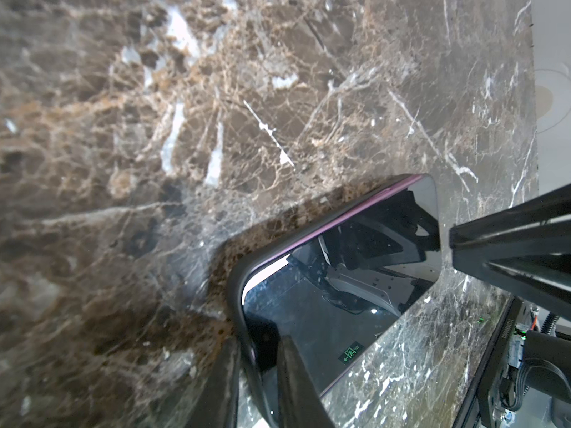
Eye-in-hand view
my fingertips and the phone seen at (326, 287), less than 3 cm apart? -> No.
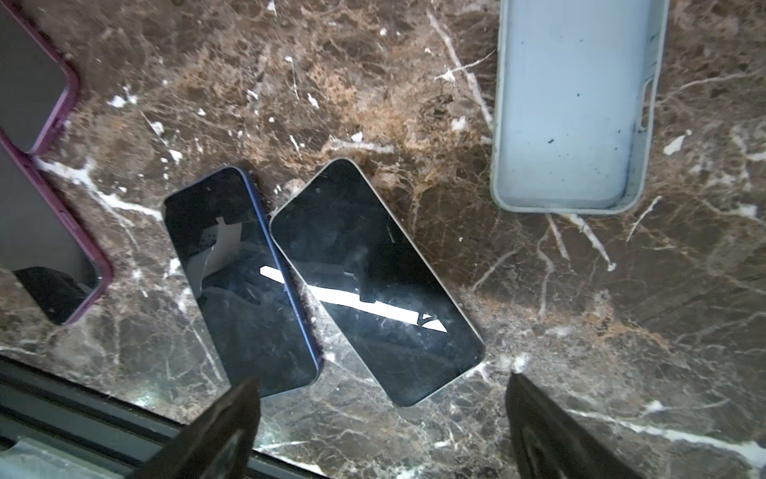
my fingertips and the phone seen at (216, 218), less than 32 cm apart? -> Yes.
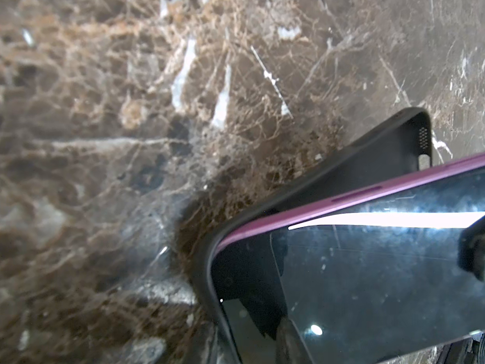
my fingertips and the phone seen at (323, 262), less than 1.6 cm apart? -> No.
